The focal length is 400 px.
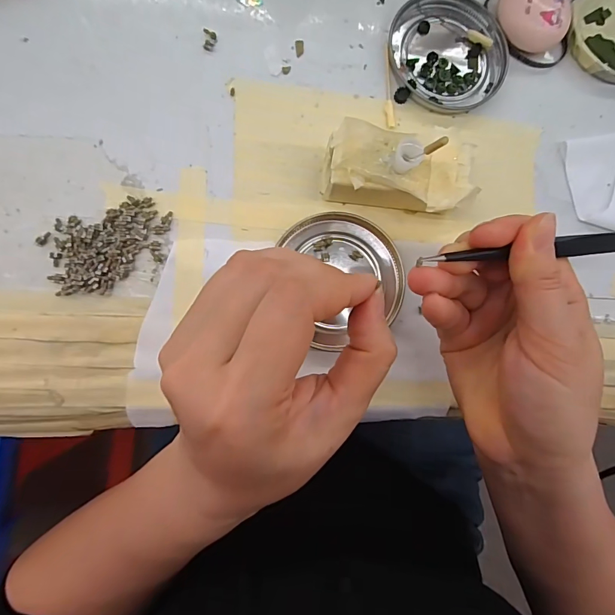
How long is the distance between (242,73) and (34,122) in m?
0.119

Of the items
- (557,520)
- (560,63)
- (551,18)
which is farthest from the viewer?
(560,63)

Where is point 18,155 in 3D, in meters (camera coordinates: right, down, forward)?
(-0.158, -0.085, 0.234)

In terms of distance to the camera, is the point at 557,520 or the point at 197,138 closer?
the point at 557,520

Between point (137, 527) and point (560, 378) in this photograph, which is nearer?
point (560, 378)

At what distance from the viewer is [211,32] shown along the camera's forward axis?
0.239m

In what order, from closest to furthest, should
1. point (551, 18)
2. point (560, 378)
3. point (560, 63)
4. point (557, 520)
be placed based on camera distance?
point (560, 378) < point (557, 520) < point (551, 18) < point (560, 63)

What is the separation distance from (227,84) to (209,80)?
1.0 centimetres

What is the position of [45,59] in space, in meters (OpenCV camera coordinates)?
(-0.148, -0.143, 0.237)

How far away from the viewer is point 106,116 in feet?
0.781

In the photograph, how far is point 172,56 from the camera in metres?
0.241

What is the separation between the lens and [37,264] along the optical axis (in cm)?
23.1

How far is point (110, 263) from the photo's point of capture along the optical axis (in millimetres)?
230

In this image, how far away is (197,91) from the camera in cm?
24.1

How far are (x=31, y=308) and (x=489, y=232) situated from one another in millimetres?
234

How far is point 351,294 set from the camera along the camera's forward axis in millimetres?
142

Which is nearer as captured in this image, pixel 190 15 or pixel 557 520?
pixel 557 520

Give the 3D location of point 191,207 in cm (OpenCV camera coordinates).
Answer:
(-6.6, -5.9, 23.7)

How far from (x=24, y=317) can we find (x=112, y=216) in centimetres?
6.9

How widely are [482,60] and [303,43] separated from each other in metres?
0.120

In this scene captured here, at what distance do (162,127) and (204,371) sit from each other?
175 millimetres

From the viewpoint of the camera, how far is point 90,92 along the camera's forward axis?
23.7cm

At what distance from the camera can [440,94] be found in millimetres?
246
